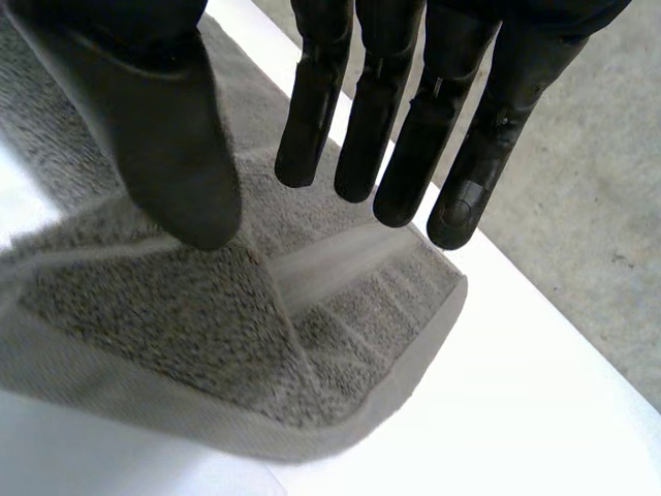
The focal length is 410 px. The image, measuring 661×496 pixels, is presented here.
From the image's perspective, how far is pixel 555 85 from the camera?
53.2 centimetres

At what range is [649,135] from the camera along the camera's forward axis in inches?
19.75

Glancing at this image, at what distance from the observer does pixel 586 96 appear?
20.49 inches

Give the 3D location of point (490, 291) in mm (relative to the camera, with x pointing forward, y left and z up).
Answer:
(448, -180, -52)

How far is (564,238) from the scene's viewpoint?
1.875 ft

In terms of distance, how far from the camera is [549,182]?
56.2 cm

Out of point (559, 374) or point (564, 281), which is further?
point (564, 281)

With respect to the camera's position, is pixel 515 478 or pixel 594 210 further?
pixel 594 210

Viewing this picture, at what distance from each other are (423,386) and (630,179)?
18.40 inches

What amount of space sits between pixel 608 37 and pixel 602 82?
0.051 meters

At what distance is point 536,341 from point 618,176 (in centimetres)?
26.5

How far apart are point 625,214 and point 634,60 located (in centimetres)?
19.0

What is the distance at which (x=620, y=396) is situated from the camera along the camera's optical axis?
501 mm

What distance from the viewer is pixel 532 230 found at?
0.588 m

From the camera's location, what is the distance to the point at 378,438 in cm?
19.4

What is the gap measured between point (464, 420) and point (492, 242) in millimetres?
421

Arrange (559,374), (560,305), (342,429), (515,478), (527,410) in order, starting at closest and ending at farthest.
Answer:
(342,429)
(515,478)
(527,410)
(559,374)
(560,305)

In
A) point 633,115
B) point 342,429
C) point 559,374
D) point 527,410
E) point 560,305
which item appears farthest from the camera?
point 560,305

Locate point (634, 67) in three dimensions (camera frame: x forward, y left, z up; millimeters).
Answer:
(492, -375, 216)

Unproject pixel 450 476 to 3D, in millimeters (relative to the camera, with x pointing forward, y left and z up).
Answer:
(202, -62, -117)

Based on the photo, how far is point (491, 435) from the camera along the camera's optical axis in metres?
0.249

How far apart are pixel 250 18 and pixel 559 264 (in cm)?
58.2
